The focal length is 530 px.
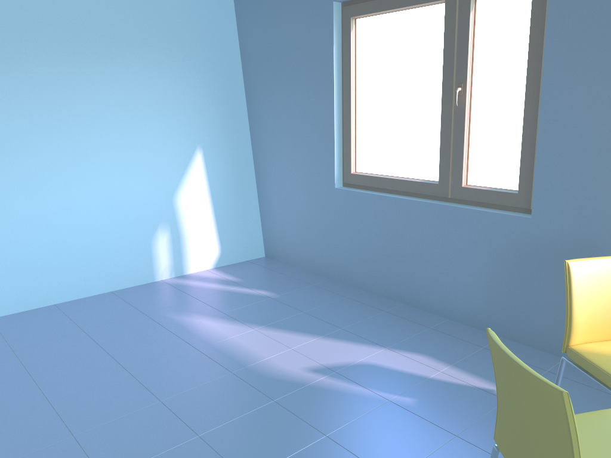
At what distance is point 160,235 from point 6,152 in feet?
3.85

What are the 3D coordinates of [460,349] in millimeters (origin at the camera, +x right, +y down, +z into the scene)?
(842, 654, 2877)

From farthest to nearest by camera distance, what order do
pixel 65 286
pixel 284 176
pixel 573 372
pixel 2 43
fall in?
pixel 284 176 > pixel 65 286 > pixel 2 43 > pixel 573 372

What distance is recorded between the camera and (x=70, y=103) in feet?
11.8

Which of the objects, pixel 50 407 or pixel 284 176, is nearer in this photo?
pixel 50 407

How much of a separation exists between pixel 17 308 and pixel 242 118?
7.34ft

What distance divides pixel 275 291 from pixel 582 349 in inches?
86.5

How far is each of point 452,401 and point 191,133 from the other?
2.84 meters

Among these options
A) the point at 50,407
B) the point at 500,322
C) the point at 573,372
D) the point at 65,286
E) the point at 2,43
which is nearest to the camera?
the point at 50,407

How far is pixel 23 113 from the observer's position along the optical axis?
343cm

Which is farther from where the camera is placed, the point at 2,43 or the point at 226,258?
the point at 226,258

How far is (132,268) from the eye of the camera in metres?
3.97

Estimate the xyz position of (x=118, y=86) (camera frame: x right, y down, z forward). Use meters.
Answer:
(-1.35, -1.03, 3.81)

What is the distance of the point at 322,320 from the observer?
330 centimetres

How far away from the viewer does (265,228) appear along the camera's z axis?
4.61 m

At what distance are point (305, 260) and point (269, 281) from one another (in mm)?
385

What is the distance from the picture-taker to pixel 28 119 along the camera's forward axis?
3.45 metres

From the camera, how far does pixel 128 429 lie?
2.23 metres

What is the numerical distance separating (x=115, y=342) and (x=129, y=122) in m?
1.66

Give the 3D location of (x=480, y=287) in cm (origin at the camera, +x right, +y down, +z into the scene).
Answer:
(101, 34, 306)

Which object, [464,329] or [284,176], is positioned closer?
[464,329]

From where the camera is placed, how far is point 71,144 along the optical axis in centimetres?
362

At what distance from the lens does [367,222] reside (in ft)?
12.0
